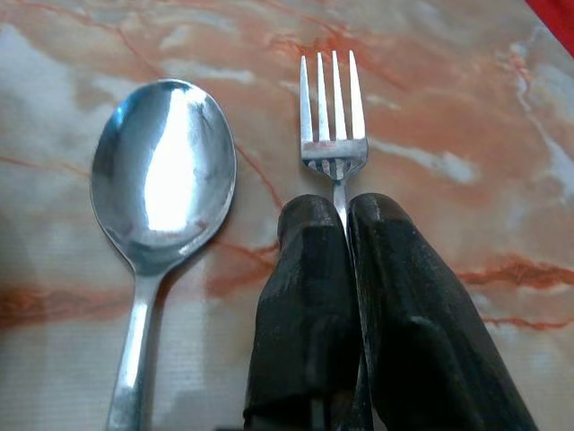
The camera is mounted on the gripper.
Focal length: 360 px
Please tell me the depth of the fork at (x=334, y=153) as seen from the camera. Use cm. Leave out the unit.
13.9

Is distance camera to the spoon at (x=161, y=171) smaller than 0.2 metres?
yes

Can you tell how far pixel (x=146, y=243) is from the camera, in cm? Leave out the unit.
10.4

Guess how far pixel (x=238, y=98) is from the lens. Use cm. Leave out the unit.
13.9

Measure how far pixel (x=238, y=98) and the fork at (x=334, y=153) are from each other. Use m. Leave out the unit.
0.043

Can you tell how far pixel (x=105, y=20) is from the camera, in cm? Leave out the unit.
15.3

